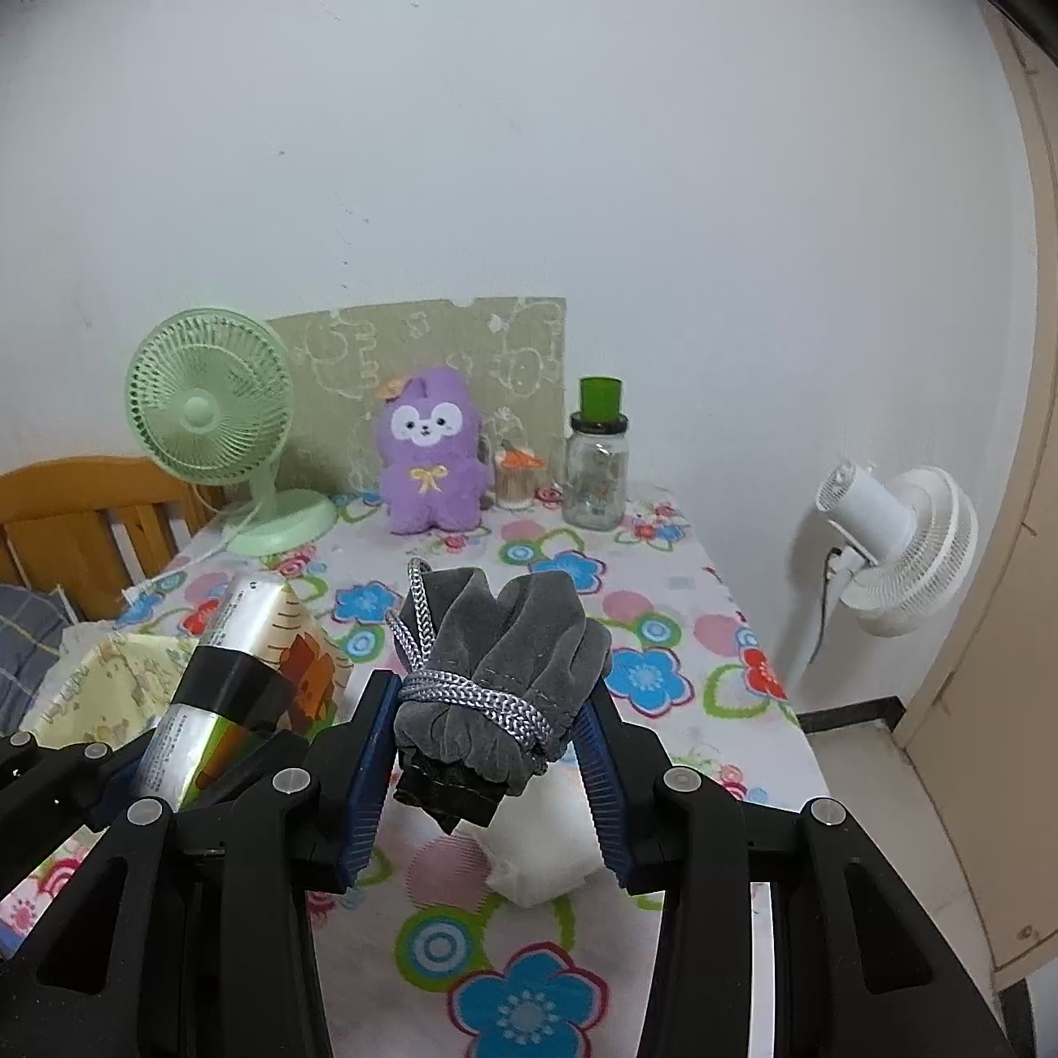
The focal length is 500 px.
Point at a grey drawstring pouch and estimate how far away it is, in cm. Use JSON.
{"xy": [504, 670], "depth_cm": 10.7}
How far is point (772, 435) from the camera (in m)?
0.697
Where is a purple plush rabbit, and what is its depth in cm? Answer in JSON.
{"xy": [428, 431], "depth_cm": 62.0}
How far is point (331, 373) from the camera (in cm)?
67.7
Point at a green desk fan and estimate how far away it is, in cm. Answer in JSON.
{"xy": [211, 395], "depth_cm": 46.2}
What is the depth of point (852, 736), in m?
1.076
